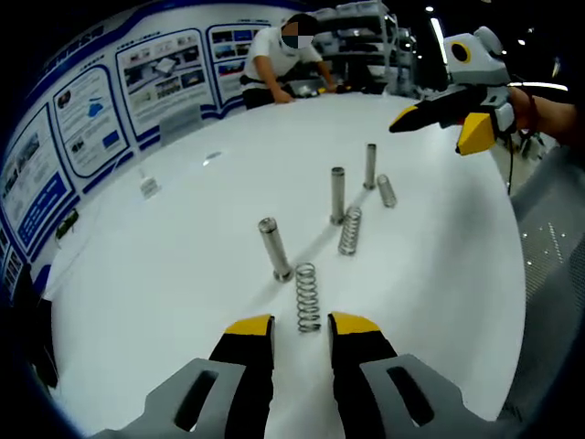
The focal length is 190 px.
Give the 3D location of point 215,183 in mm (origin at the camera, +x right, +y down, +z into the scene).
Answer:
(-139, -69, 302)

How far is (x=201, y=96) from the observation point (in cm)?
159.1

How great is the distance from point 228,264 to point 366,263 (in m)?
0.124

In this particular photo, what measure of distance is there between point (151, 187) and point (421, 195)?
1.535 ft

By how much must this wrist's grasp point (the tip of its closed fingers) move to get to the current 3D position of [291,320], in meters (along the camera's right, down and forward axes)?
(-0.008, 0.011, 0.013)

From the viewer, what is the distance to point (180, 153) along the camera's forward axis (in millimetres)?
525

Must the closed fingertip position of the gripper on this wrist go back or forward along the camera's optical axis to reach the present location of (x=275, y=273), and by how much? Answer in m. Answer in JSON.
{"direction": "forward", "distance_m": 0.042}

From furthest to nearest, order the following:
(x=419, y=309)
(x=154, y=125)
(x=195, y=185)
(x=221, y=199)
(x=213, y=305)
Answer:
1. (x=154, y=125)
2. (x=195, y=185)
3. (x=221, y=199)
4. (x=213, y=305)
5. (x=419, y=309)

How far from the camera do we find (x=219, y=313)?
13.6 centimetres

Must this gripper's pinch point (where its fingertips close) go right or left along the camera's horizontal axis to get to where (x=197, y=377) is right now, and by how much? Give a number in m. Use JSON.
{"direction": "left", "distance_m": 0.039}

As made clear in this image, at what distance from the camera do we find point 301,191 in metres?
0.246

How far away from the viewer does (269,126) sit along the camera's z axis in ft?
1.780

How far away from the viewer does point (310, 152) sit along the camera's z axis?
0.340 metres

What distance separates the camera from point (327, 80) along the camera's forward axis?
1.378 meters

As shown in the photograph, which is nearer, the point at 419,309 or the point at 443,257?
the point at 419,309

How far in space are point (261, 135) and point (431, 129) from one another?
0.516 metres

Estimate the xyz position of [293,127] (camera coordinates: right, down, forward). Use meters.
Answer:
(-0.010, -0.270, 0.495)

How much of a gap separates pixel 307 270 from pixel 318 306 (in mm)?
34

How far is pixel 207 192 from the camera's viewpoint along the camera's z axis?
28.4 cm

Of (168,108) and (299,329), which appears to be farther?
(168,108)

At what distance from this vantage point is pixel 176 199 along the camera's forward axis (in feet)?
0.936

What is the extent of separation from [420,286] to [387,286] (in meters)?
0.030

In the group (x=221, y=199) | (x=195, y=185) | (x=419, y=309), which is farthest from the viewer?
(x=195, y=185)

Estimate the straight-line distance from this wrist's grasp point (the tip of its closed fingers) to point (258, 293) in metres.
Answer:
0.048

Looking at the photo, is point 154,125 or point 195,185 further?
point 154,125

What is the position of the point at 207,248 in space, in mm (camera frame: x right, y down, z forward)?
(-96, 26, 192)

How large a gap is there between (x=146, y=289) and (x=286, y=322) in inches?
6.30
